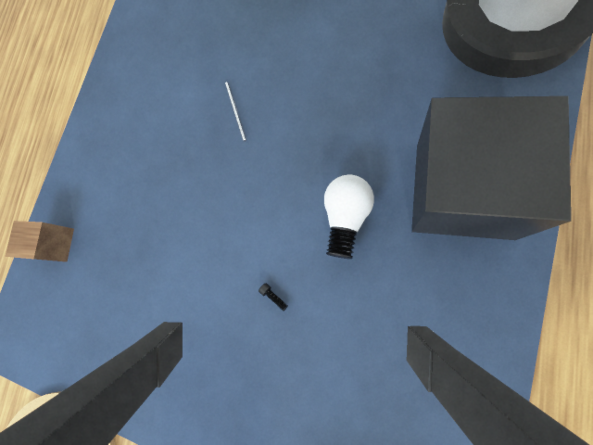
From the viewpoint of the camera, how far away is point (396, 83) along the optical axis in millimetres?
230

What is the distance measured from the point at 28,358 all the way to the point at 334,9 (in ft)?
1.18

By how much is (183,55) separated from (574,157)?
0.959 feet

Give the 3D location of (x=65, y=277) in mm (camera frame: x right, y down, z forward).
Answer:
(-183, 44, 260)

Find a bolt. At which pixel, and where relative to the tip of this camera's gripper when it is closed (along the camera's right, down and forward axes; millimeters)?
(272, 296), offset (-15, -4, 71)

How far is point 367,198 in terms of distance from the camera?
19.3 centimetres

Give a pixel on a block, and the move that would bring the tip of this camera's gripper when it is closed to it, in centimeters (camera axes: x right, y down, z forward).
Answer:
[39,241], offset (-18.8, -3.8, 9.7)

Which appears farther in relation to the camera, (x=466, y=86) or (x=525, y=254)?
(x=466, y=86)

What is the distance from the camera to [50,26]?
322 mm

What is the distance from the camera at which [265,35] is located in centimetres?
26.2

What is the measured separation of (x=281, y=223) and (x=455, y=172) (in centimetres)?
11.6

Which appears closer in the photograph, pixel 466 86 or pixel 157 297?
pixel 466 86

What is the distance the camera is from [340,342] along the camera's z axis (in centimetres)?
20.5

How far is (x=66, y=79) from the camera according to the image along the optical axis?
30.3 centimetres

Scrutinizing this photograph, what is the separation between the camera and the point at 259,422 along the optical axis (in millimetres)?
206

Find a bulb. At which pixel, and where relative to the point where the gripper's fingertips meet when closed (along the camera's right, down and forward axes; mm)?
(346, 212), offset (30, -58, 49)

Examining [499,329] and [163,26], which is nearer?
[499,329]

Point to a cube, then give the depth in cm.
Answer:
[493,167], 15.0 cm

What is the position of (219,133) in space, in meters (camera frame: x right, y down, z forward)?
(-0.060, -0.069, 0.254)

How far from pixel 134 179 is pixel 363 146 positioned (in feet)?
0.59

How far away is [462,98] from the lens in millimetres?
159
